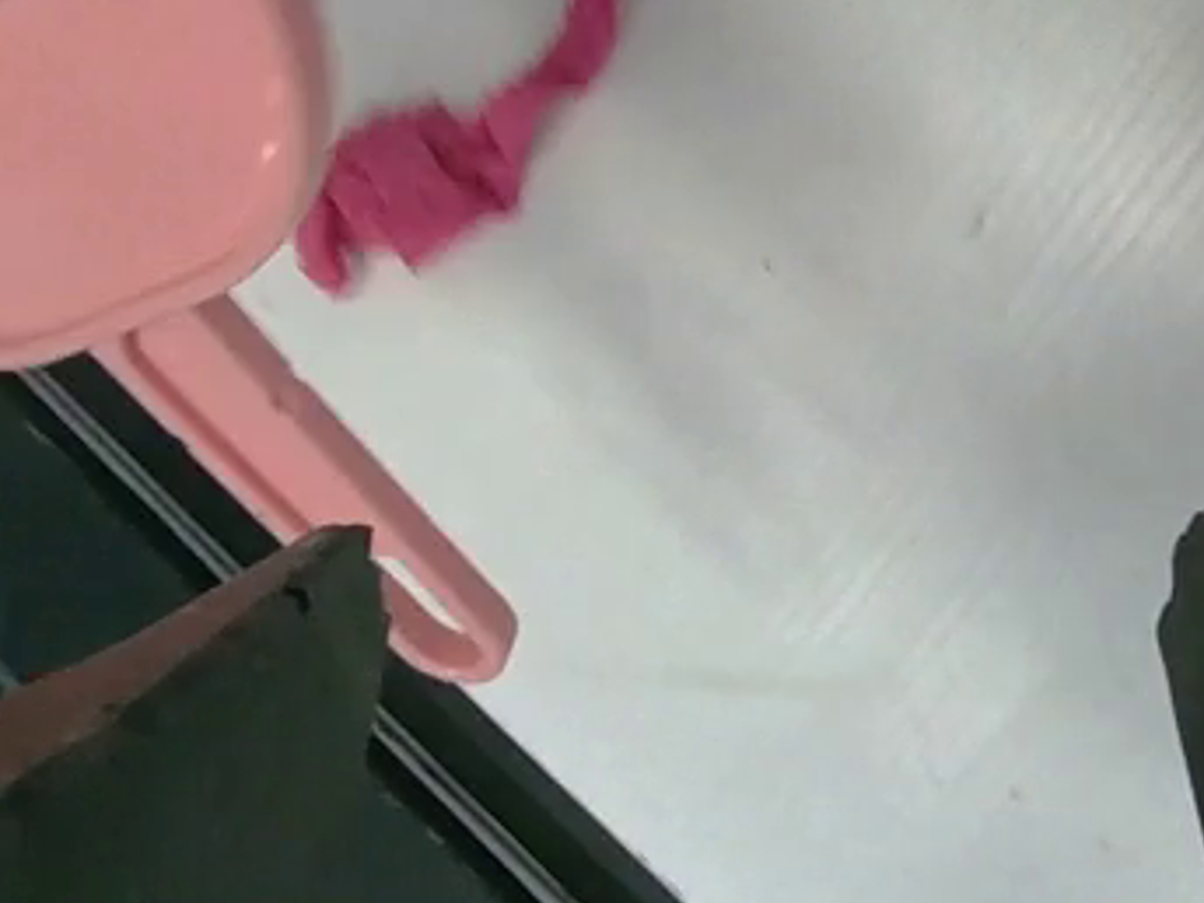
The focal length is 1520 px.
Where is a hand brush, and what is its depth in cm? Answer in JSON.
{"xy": [5, 162], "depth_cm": 19.0}
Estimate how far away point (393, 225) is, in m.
0.352
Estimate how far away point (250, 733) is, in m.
0.113
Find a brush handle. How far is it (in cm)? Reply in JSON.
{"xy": [201, 365], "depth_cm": 21.4}
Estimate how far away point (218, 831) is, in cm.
10.7
